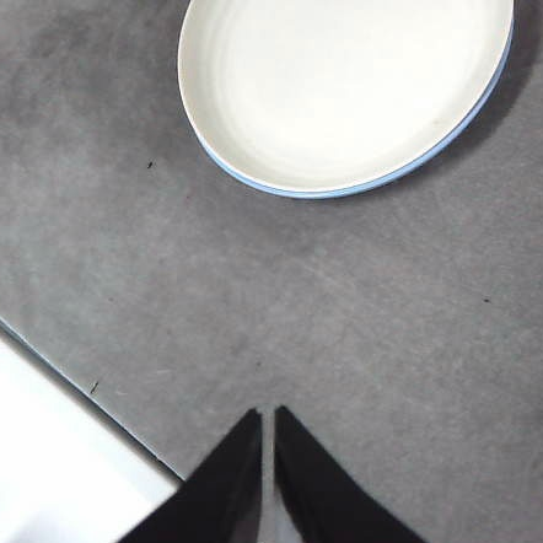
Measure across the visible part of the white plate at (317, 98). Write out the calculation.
Physical size ~ 18.9 cm
Opposite edges: (182, 98), (485, 98)
Size in the image = 485 - 182 = 303 px
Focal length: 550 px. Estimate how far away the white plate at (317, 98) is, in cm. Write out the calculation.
Depth = focal length * physical size / size in the image = 550 * 18.9 / 303 = 34.3 cm
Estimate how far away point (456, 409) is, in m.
0.284
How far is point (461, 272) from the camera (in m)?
0.299
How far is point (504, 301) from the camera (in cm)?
28.8
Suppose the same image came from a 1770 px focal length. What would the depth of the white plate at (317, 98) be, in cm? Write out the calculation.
Depth = focal length * physical size / size in the image = 1770 * 18.9 / 303 = 110.4 cm
